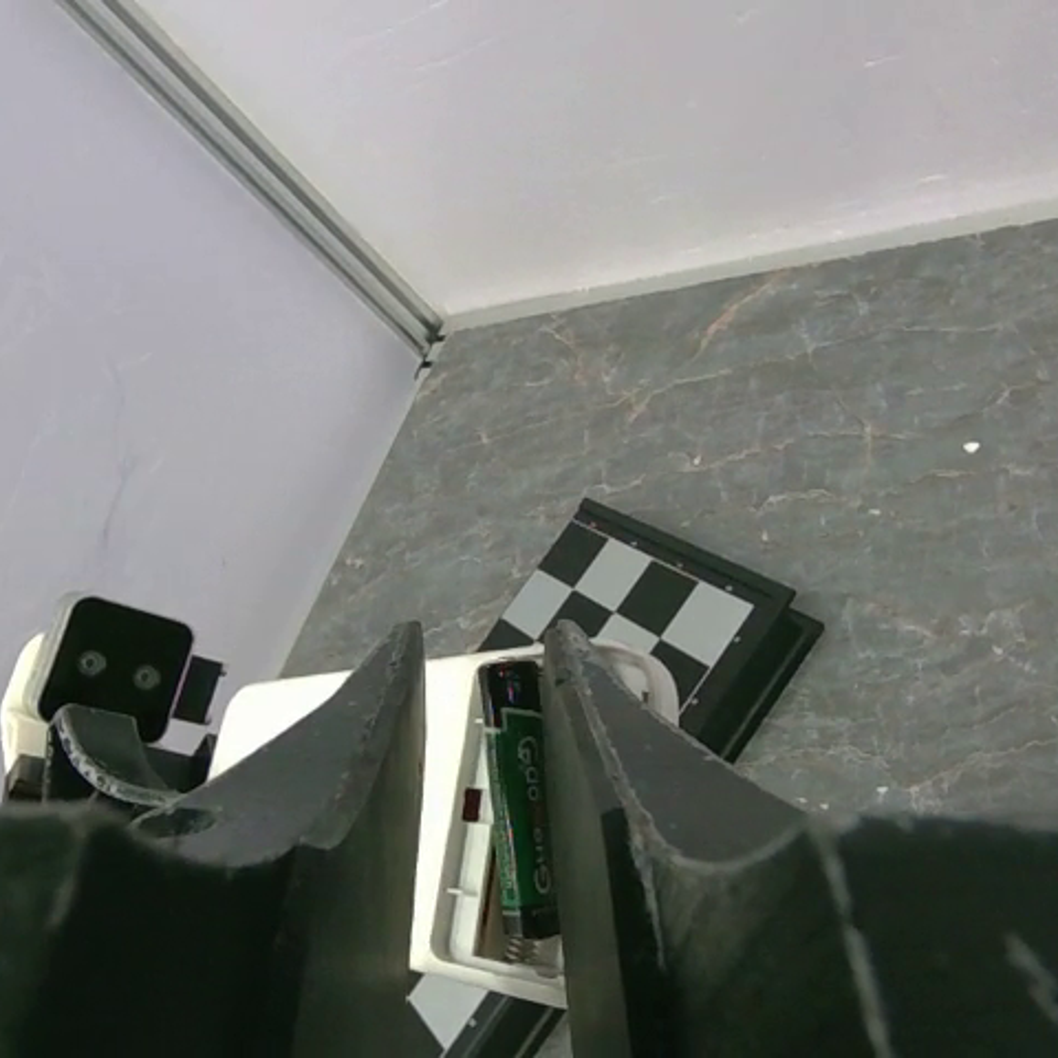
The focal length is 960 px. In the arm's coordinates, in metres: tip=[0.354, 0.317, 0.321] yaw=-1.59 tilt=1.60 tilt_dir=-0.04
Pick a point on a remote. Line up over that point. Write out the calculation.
Remote: at (455, 816)
Spot straight below the gripper: (526, 670)
Offset right in the picture ≈ -0.019 m
Offset up in the picture ≈ -0.018 m
Picture right, in the arm's axes = (cos(yaw), sin(yaw)) = (cos(-1.59), sin(-1.59)) = (-0.019, -1.000)
Picture up, in the arm's axes = (-sin(yaw), cos(yaw)) = (1.000, -0.019)
Move = offset right × picture right + offset up × picture up = -0.019 × (-0.019, -1.000) + (-0.018) × (1.000, -0.019) = (-0.018, 0.019) m
Goal = tip + move = (0.354, 0.317) + (-0.018, 0.019) = (0.336, 0.336) m
Distance to move = √((-0.018)² + 0.019²) = 0.026 m
Lined up to begin with (within 0.02 m)? 0.026 ≥ 0.02, so no
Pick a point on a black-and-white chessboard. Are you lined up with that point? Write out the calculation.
Black-and-white chessboard: at (668, 607)
Spot straight below the gripper: (526, 670)
Offset right in the picture ≈ -0.084 m, ignoring height (the point only appears right of the landing spot because of the viewpoint)
Offset up in the picture ≈ 0.203 m
Picture right, in the arm's axes = (cos(yaw), sin(yaw)) = (cos(-1.59), sin(-1.59)) = (-0.019, -1.000)
Picture up, in the arm's axes = (-sin(yaw), cos(yaw)) = (1.000, -0.019)
Move = offset right × picture right + offset up × picture up = -0.084 × (-0.019, -1.000) + 0.203 × (1.000, -0.019) = (0.205, 0.080) m
Goal = tip + move = (0.354, 0.317) + (0.205, 0.080) = (0.559, 0.397) m
Distance to move = √(0.205² + 0.080²) = 0.220 m
Lined up (within 0.02 m)? 0.220 ≥ 0.02, so no
